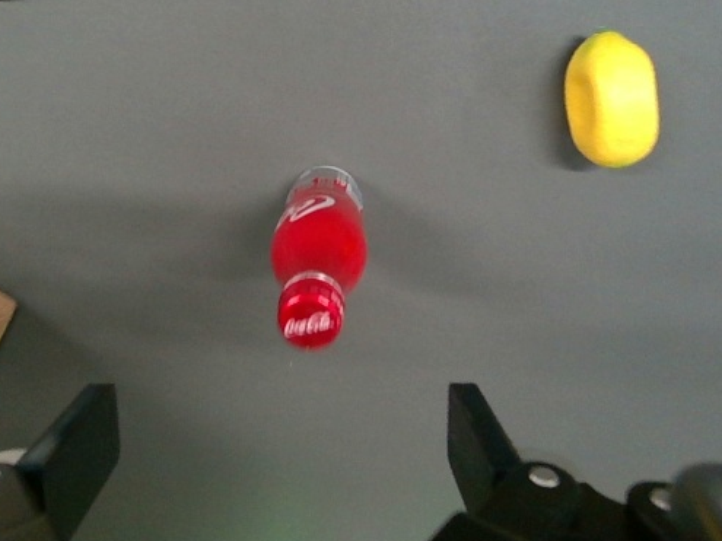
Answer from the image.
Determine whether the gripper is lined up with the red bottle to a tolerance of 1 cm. no
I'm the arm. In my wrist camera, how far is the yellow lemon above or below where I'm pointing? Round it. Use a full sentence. Aligning the fingers with the yellow lemon, as seen in the wrist camera, takes a vertical move of 10 cm up.
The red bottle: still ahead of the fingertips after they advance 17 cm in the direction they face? no
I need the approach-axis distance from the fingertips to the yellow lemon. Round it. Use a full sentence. Measured along the approach axis, the fingertips are short of the yellow lemon by 19 cm.
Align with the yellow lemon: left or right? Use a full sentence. To center on the yellow lemon, the arm must translate right.
